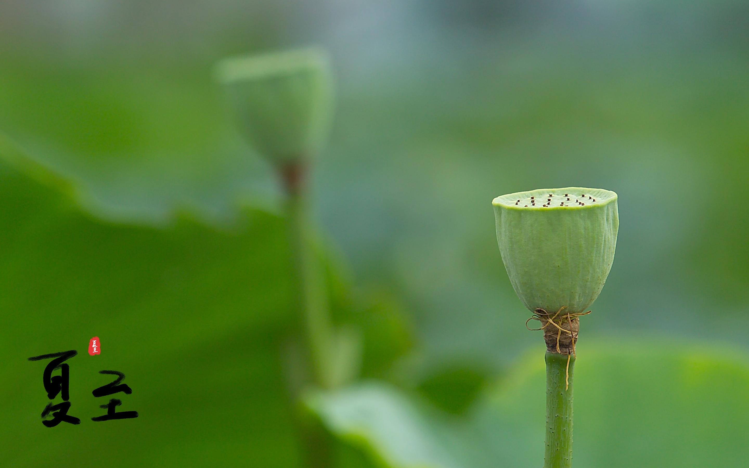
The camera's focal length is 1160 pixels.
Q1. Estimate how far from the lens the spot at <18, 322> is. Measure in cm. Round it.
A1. approx. 88 cm

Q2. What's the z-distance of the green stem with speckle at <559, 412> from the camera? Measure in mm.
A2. approx. 588 mm

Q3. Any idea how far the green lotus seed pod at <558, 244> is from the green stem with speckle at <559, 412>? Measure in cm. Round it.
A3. approx. 8 cm

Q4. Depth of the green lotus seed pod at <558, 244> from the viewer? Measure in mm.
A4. approx. 591 mm

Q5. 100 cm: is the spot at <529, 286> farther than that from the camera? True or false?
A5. false

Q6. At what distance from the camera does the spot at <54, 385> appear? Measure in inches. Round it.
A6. approx. 35 in

